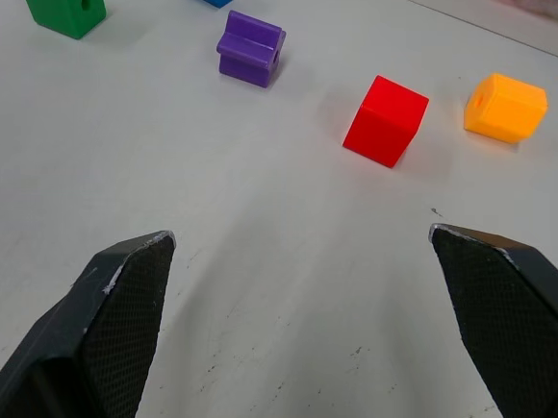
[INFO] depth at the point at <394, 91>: 0.196 meters
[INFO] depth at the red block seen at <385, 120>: 0.185 meters
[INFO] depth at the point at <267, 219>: 0.174 meters
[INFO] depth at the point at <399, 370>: 0.142 meters
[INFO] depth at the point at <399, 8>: 0.313 meters
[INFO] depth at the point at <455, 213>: 0.196 meters
